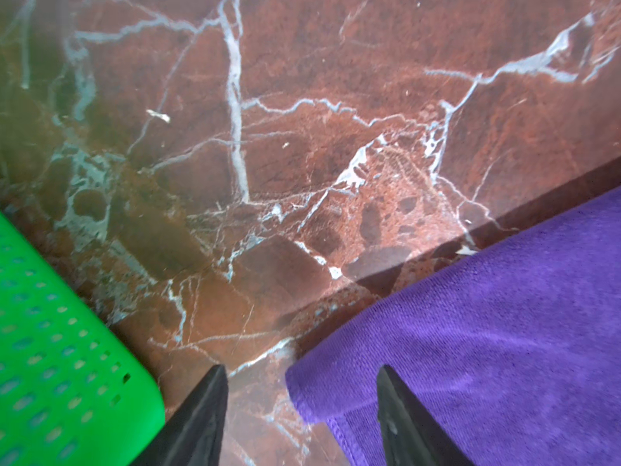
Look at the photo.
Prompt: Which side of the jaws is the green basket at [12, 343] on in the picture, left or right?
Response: Left

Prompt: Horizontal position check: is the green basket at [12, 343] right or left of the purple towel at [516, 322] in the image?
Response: Left

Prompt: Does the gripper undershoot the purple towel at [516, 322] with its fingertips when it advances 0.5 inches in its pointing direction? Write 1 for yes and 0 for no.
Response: 1

